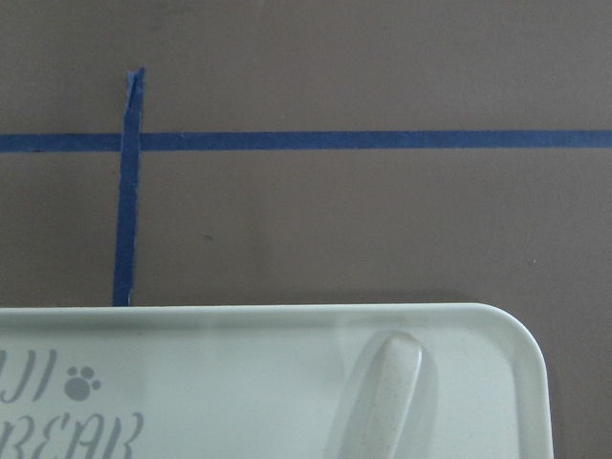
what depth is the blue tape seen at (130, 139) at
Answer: 23.0 cm
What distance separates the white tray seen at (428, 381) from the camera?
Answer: 21.2 cm
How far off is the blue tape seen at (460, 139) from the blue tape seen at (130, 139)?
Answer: 17.3 cm
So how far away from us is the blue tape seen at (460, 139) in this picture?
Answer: 23.7 cm
